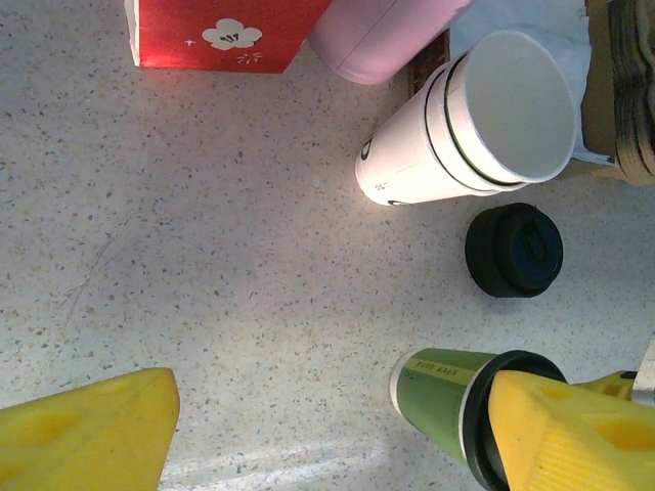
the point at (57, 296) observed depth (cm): 24.5
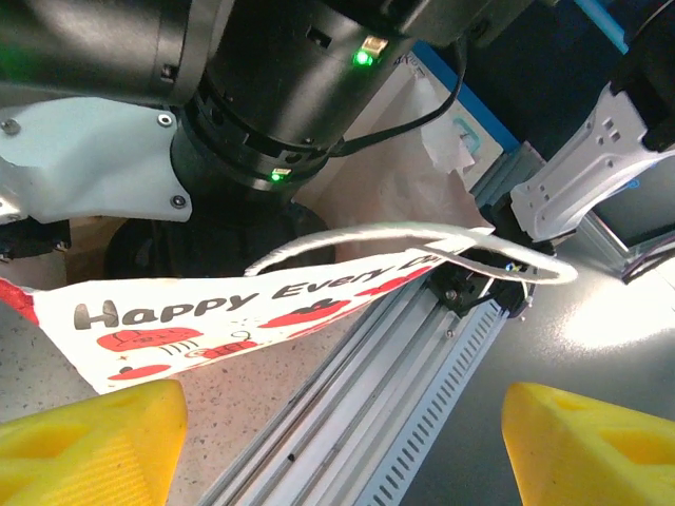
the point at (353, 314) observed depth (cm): 47.2
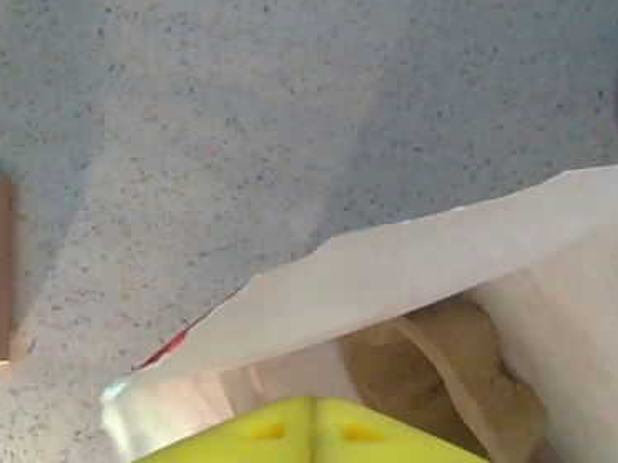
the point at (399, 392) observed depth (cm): 32.6
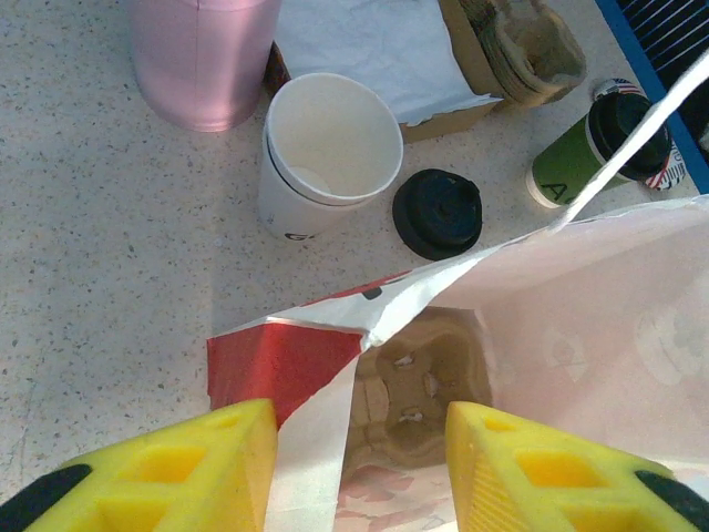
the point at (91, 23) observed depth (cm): 36.0
